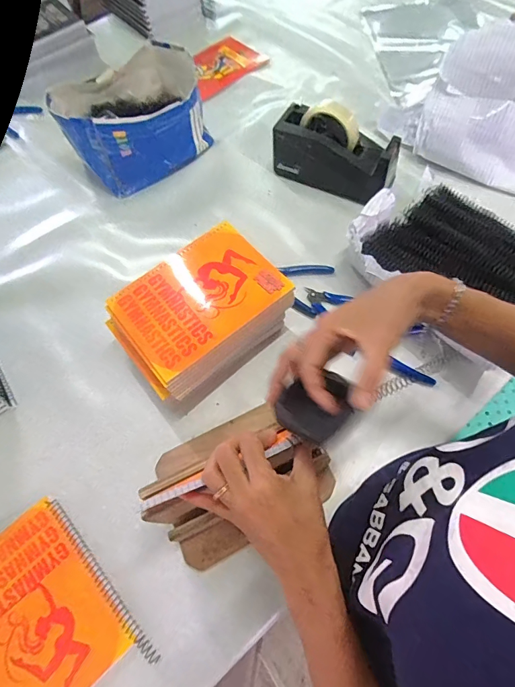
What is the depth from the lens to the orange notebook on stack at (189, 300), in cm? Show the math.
Edges: (137, 355), (266, 259)
Real size across the view ≈ 20.9 cm
Size in the image = √((266 − 137)² + (355 − 259)²) = 161 px
Focal length ≈ 390 px
Depth = focal length × real size ÷ size in the image = 390 × 20.9 ÷ 161 = 50.6 cm
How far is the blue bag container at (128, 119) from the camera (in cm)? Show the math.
Edges: (63, 134), (196, 71)
Real size across the view ≈ 26.4 cm
Size in the image = √((196 − 63)² + (134 − 71)²) = 147 px
Depth = focal length × real size ÷ size in the image = 390 × 26.4 ÷ 147 = 70.0 cm
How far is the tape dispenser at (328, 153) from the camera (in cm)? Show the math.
Edges: (272, 129), (396, 172)
Real size across the view ≈ 21.7 cm
Size in the image = √((396 − 272)² + (172 − 129)²) = 131 px
Depth = focal length × real size ÷ size in the image = 390 × 21.7 ÷ 131 = 64.6 cm
